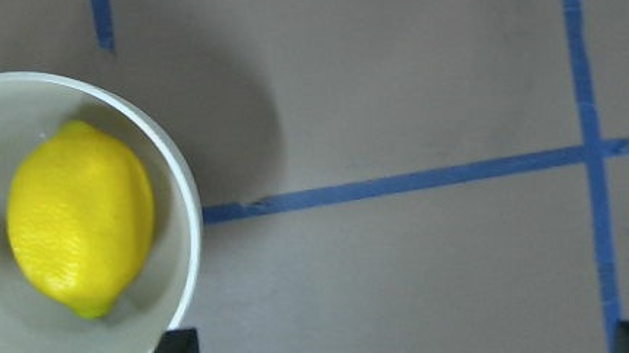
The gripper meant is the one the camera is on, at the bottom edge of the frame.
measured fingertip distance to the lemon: 8 inches
